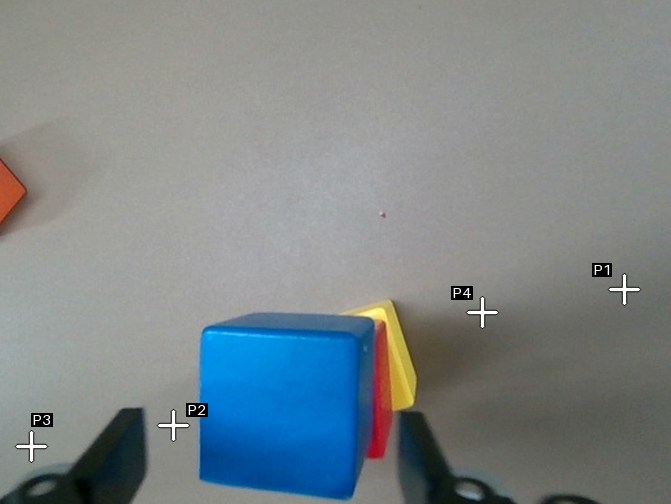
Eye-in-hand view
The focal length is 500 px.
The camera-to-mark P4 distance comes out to 285 mm.
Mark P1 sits 272 mm from the camera.
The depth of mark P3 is 339 mm.
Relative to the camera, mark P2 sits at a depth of 319 mm.
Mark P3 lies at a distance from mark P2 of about 113 mm.
